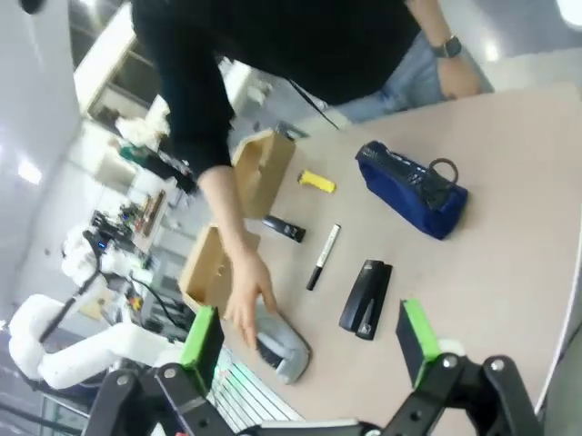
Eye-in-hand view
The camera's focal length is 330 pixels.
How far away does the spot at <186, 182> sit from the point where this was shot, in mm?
Around 5003mm.
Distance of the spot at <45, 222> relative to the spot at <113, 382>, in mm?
Around 6525mm.
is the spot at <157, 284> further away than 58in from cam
Yes.
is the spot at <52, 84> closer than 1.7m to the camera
No.
